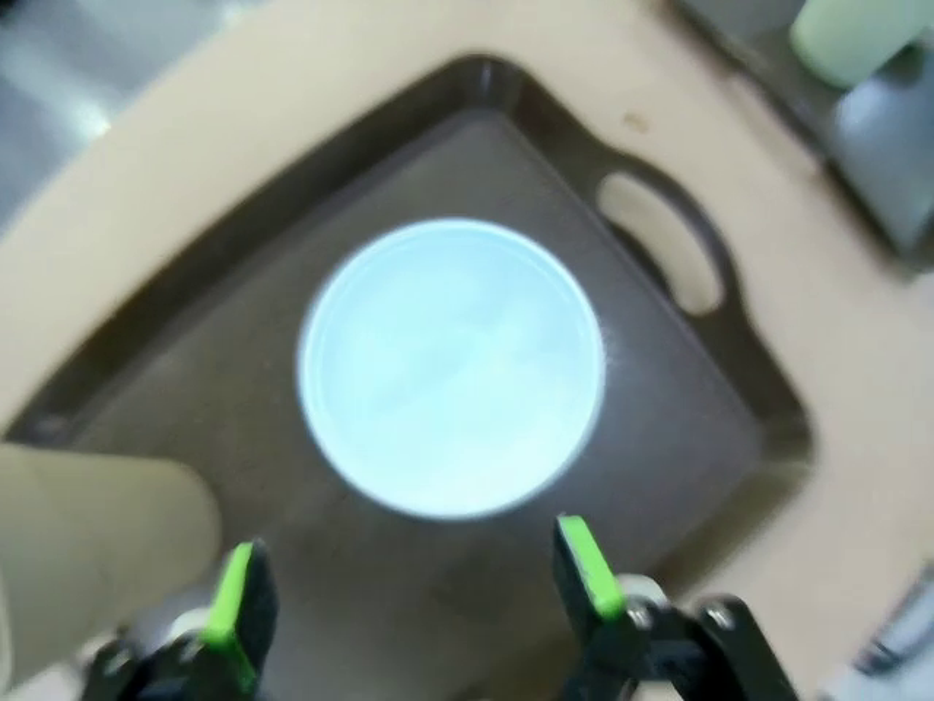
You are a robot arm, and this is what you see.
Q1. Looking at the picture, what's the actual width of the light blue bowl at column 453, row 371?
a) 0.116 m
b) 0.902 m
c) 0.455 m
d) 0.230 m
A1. a

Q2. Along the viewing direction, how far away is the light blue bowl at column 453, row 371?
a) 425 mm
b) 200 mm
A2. b

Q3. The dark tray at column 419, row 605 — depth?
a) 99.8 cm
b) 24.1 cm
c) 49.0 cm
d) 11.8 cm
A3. b

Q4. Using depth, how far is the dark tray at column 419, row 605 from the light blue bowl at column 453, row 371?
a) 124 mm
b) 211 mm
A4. a

